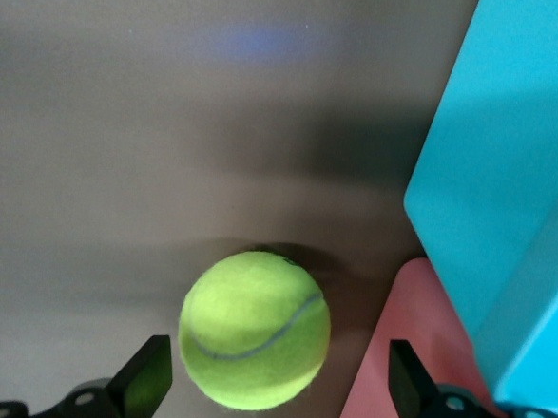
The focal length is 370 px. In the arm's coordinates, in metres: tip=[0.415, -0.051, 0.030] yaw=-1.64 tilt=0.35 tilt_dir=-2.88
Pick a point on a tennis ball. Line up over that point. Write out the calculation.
Tennis ball: pixel (254, 332)
Going straight down, the gripper lands at: (282, 345)
Gap right in the image ≈ -0.011 m
Gap up in the image ≈ 0.025 m
Image right, in the arm's axes = (cos(yaw), sin(yaw)) = (cos(-1.64), sin(-1.64)) = (-0.069, -0.998)
Image up, in the arm's axes = (-sin(yaw), cos(yaw)) = (0.998, -0.069)
Move = gap right × image right + gap up × image up = -0.011 × (-0.069, -0.998) + 0.025 × (0.998, -0.069) = (0.026, 0.009) m
Target = tip + move = (0.415, -0.051) + (0.026, 0.009) = (0.441, -0.042) m
Length of the move = √(0.026² + 0.009²) = 0.028 m
Lined up to begin with (within 0.02 m)? 0.028 ≥ 0.02, so no
